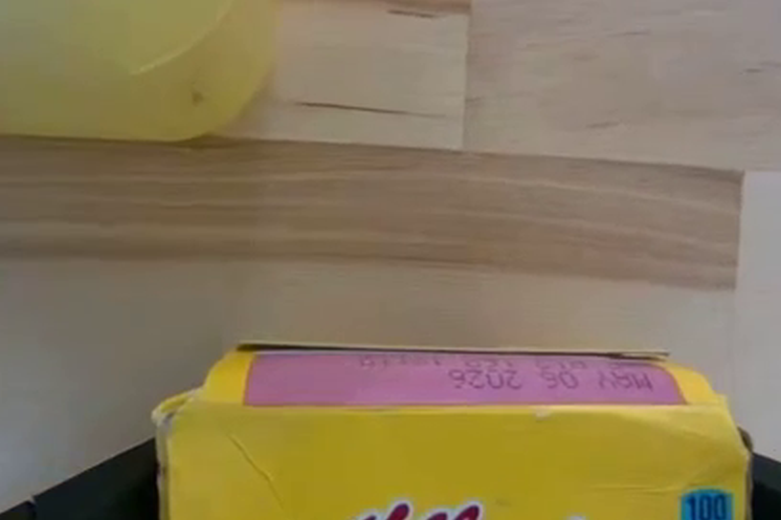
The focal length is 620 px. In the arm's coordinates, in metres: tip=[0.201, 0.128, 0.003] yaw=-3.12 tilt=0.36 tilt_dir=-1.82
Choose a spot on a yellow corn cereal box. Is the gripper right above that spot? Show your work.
Yellow corn cereal box: pixel (452, 519)
Going straight down, the gripper lands at: (438, 450)
Offset right in the picture ~ -0.005 m, ignoring height (the point only appears right of the landing spot because of the viewpoint)
Offset up in the picture ~ -0.002 m
Picture right, in the arm's axes = (cos(yaw), sin(yaw)) = (cos(-3.12), sin(-3.12)) = (-1.000, -0.022)
Picture up, in the arm's axes = (-sin(yaw), cos(yaw)) = (0.022, -1.000)
Move = offset right * picture right + offset up * picture up = -0.005 * (-1.000, -0.022) + (-0.002) * (0.022, -1.000) = (0.005, 0.002) m
New position = tip + move = (0.201, 0.128) + (0.005, 0.002) = (0.206, 0.130) m
Distance to move = sqrt(0.005**2 + 0.002**2) = 0.005 m
Lined up (within 0.02 m)? 0.005 < 0.02, so yes
